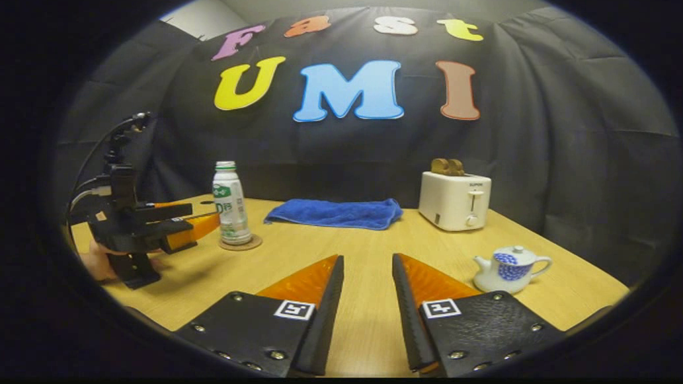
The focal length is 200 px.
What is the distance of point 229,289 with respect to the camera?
0.191 m

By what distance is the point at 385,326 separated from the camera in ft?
0.487

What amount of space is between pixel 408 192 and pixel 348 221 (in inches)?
10.30

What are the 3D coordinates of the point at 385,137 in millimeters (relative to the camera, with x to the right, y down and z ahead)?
(138, -195, 603)

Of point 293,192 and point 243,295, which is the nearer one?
point 243,295

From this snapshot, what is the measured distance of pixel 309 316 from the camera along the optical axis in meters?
0.063

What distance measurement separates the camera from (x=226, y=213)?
0.928 ft

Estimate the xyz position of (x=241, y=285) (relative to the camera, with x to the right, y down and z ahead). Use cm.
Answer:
(-13.2, 13.7, 20.4)

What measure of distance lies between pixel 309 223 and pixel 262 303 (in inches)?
15.48

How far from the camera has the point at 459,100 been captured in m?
0.533

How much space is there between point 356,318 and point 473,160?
0.654 m

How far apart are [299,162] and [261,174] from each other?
0.174 m

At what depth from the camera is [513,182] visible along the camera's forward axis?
0.526 m

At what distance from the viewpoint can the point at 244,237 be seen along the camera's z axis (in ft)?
1.037

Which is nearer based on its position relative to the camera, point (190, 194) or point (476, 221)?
point (476, 221)

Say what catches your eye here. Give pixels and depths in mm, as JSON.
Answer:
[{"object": "white toaster", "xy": [455, 200], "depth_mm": 374}, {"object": "blue towel", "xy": [334, 212], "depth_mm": 481}, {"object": "white-and-blue teapot", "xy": [509, 268], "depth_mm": 136}]

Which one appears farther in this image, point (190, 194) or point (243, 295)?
point (190, 194)

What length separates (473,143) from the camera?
555 millimetres
